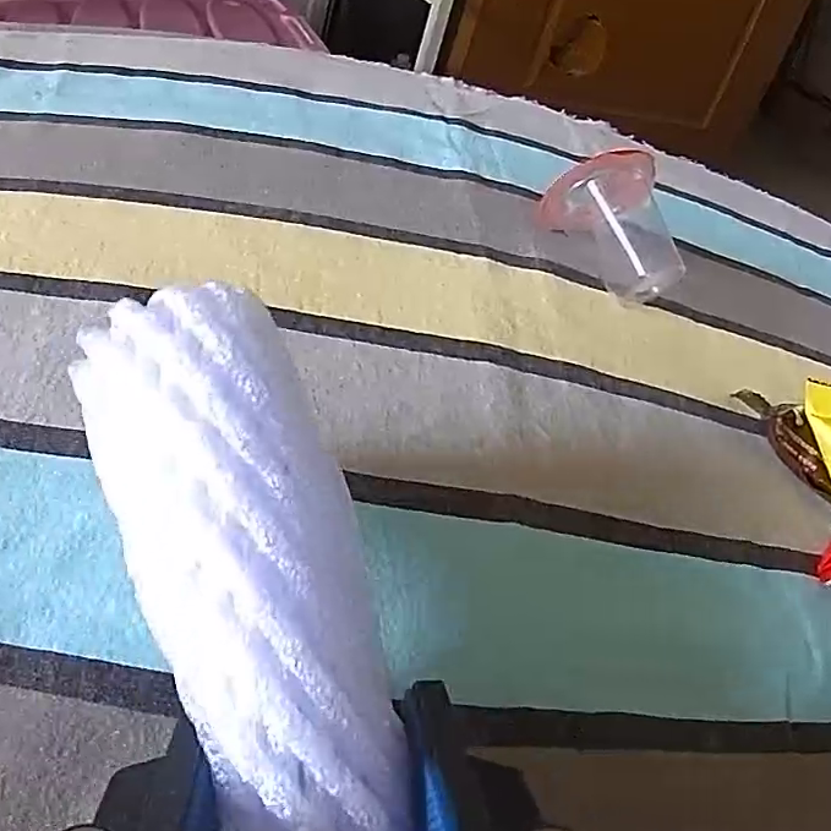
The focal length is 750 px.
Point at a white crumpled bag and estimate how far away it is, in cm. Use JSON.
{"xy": [244, 557], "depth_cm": 10.5}
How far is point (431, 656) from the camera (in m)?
0.143
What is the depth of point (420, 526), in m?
0.161
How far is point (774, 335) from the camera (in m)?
0.248
